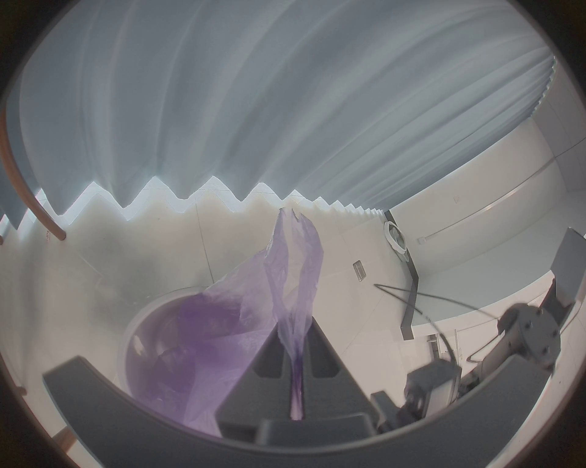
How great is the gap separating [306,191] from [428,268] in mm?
1936

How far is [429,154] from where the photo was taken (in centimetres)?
70.7

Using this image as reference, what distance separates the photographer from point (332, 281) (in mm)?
710

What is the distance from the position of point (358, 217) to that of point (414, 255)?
118.0 centimetres

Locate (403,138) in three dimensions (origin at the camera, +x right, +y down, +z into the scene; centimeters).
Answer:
(49.8, -43.4, 55.4)

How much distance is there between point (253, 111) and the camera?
323 mm

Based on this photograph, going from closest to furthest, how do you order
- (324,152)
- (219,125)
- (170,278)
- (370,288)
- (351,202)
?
1. (219,125)
2. (170,278)
3. (324,152)
4. (370,288)
5. (351,202)

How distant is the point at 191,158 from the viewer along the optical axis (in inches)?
11.57

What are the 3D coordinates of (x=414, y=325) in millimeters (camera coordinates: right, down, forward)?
(929, 696, 927)

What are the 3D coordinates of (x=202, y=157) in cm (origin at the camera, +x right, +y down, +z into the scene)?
(-21.1, -18.1, 31.7)

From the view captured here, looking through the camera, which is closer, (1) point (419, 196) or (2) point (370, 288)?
(2) point (370, 288)

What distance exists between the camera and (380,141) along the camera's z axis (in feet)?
1.714

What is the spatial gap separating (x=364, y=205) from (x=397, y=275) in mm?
759

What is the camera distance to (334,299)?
673 millimetres

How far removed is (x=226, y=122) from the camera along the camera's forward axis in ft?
0.953

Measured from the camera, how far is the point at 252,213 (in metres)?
0.585

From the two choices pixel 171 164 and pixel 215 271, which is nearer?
pixel 171 164

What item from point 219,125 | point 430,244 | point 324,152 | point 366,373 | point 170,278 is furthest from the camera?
point 430,244

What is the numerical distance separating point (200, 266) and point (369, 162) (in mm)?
790

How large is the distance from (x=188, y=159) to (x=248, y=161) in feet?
0.563

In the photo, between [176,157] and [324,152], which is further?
[324,152]

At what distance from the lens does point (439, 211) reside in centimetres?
144.0

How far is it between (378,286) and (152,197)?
1.272 meters
